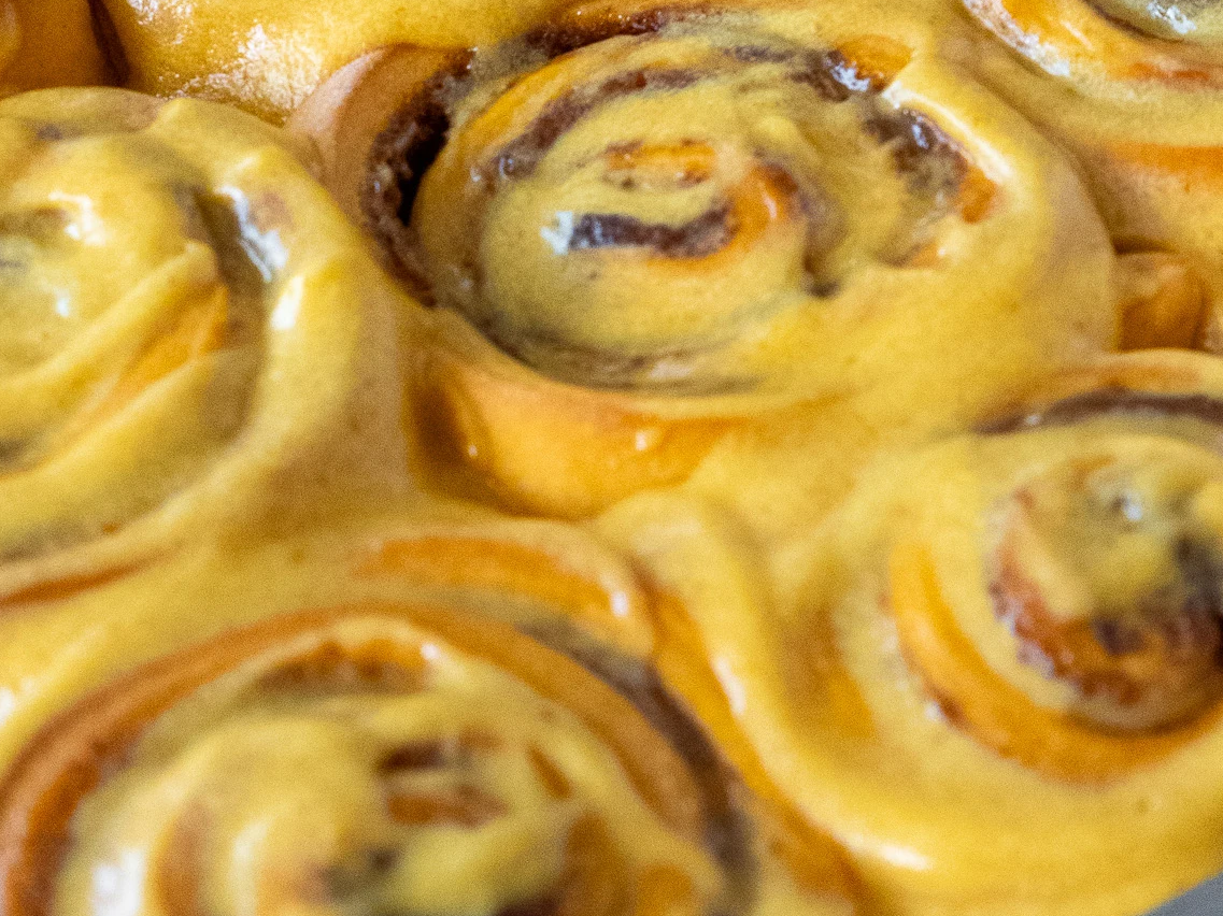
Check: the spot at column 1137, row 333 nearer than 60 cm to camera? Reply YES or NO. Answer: YES
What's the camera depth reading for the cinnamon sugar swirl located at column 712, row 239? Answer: I'd estimate 37.9 cm.
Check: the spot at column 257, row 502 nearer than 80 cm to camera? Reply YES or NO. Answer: YES
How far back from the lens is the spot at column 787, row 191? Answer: About 38.0 cm from the camera.
